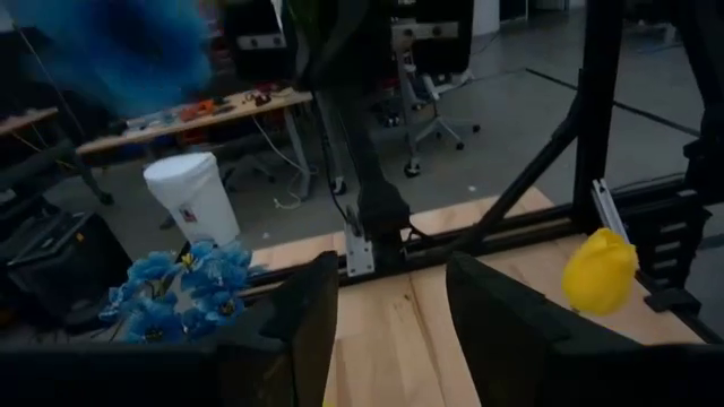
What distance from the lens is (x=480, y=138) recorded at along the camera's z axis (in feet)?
10.17

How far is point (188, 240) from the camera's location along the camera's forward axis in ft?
8.38

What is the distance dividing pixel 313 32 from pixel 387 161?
112.92 inches

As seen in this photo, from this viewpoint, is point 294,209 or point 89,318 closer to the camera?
point 89,318

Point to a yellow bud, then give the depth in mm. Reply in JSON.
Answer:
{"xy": [598, 271], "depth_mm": 193}

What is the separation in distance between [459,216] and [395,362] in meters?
0.36

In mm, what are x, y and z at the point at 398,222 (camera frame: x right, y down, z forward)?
(59, 26, 628)

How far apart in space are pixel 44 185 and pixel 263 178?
1988 millimetres

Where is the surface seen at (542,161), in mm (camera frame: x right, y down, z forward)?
(287, -74, 587)

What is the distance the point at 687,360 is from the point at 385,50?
10.34 inches

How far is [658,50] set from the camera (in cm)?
399.0

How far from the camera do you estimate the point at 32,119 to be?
10.023 ft

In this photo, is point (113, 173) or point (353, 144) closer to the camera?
point (353, 144)

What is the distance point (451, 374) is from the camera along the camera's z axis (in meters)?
0.49

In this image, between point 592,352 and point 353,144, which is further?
point 353,144

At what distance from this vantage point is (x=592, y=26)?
493mm

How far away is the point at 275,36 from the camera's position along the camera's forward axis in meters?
0.28

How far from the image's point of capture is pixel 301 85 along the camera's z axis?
0.785ft
